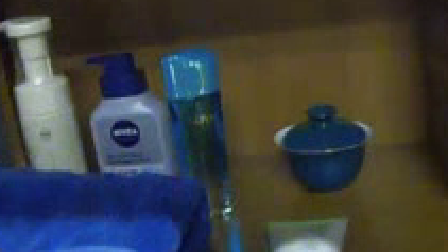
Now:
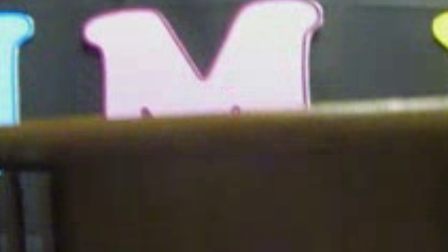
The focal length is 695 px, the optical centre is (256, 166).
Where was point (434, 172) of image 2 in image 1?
out of view
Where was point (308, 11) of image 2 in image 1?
out of view
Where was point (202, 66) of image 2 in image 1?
out of view
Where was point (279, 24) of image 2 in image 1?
out of view
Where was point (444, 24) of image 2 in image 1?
out of view
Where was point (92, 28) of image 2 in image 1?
out of view
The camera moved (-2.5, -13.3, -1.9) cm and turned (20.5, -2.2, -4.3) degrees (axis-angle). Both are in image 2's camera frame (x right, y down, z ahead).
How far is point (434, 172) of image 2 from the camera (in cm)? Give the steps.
In image 1: out of view, so can't triangulate
Depth ≈ 63.7 cm
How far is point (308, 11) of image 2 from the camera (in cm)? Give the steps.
In image 1: out of view, so can't triangulate
Depth ≈ 95.2 cm
